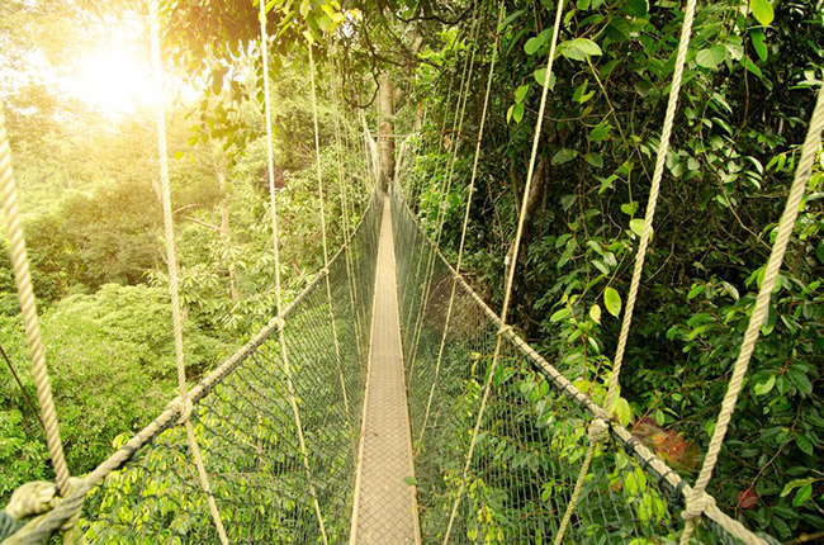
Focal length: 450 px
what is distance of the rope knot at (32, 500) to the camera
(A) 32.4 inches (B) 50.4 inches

(A)

